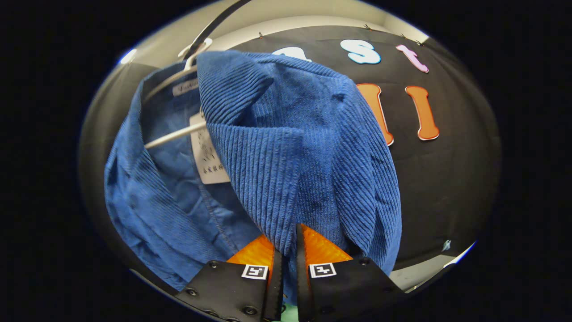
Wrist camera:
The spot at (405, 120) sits 41.1 cm from the camera.
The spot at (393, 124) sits 43.2 cm from the camera.
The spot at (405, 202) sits 43.9 cm from the camera.
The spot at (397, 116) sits 42.1 cm from the camera.
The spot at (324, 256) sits 7.5 cm from the camera.
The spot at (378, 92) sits 42.9 cm from the camera.
